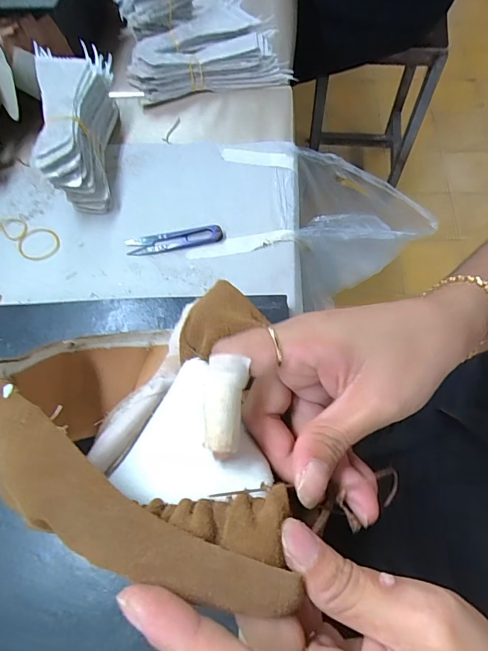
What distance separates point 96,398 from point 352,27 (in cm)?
93.9

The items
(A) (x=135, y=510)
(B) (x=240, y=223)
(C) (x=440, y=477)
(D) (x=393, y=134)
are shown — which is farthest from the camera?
(D) (x=393, y=134)

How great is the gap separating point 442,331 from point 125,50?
621mm

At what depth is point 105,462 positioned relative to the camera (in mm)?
199

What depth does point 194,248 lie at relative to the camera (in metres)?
0.42

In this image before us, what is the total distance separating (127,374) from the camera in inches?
12.81

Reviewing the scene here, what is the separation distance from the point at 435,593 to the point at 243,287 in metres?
0.31

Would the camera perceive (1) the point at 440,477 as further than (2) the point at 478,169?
No

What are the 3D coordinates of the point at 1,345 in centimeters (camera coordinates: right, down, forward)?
(-22.0, 1.8, 36.2)

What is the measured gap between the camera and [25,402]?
194 millimetres

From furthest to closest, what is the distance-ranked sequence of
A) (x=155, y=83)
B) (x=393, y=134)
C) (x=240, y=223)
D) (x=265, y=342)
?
(x=393, y=134) → (x=155, y=83) → (x=240, y=223) → (x=265, y=342)

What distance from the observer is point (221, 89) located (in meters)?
0.52

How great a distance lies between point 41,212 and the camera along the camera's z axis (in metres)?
0.46

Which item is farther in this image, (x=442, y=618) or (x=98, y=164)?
(x=98, y=164)

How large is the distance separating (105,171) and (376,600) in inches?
19.09

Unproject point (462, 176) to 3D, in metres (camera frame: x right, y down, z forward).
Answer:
(0.733, -0.499, 1.338)

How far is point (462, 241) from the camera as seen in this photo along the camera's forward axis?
123.7cm

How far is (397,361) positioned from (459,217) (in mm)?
1363

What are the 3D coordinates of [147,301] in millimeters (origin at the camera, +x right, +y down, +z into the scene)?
(-91, -23, 373)

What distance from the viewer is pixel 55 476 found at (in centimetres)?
15.5

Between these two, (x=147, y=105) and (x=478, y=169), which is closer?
(x=147, y=105)

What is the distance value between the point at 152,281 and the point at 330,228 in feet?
0.67

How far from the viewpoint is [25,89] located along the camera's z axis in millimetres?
495
